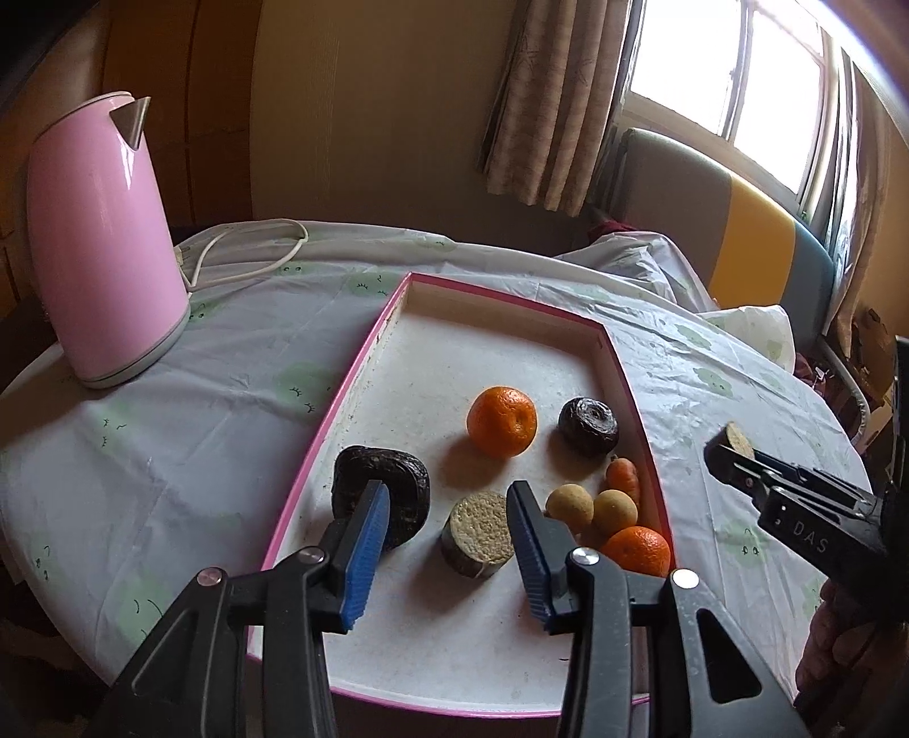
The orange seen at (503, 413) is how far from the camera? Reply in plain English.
The camera sees the orange seen at (503, 413) at a depth of 18.5 cm.
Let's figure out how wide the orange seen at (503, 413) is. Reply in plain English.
Side to side, the width of the orange seen at (503, 413) is about 3.9 cm.
